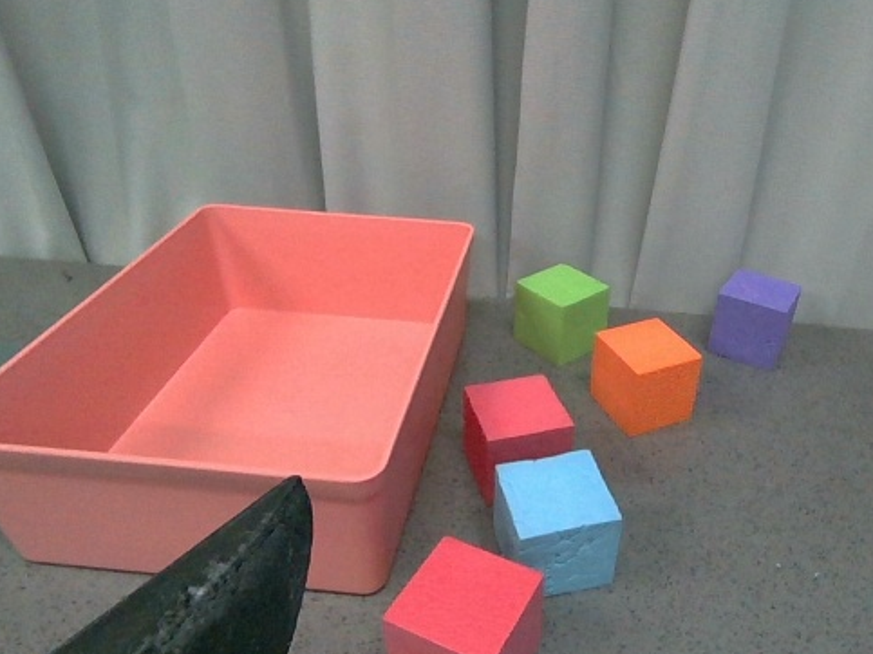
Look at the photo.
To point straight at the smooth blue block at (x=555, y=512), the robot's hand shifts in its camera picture down.
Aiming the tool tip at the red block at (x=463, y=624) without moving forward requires 2 inches to the left and 8 inches down.
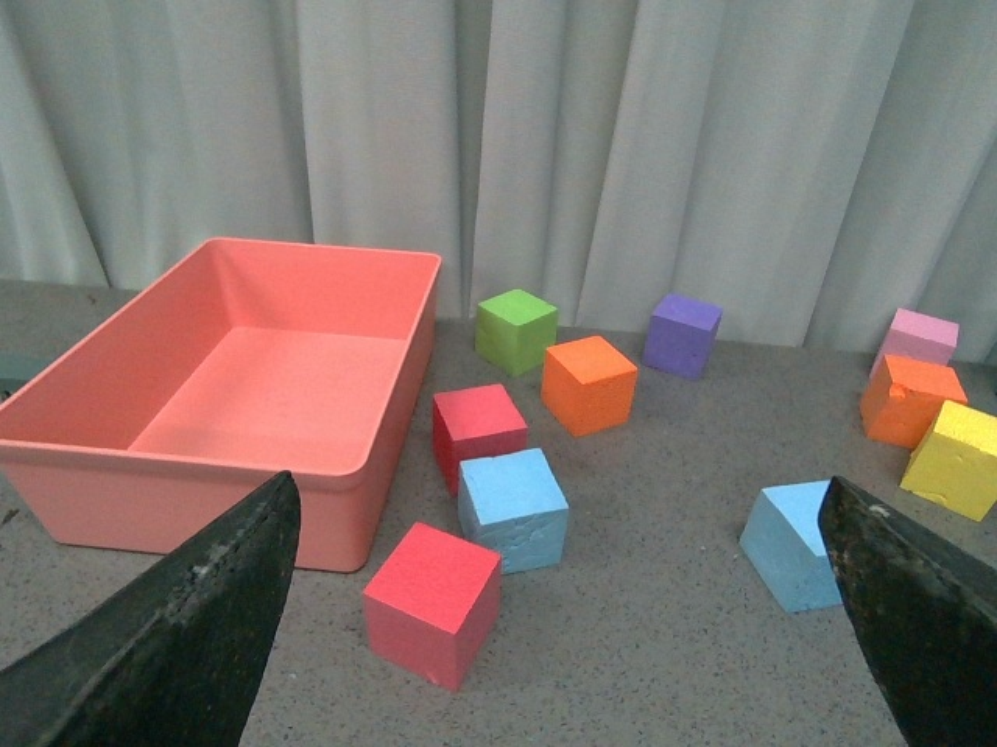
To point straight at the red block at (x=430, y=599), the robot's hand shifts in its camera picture down.
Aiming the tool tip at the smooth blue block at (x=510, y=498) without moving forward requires 0 inches to the left and 8 inches down.
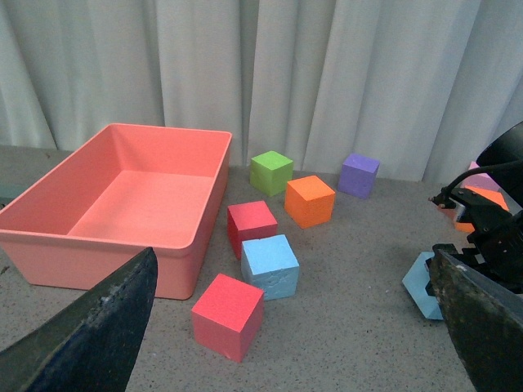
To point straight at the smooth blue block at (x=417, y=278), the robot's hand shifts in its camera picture down.
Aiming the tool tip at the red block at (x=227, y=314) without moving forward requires 2 inches to the left and 8 inches down.
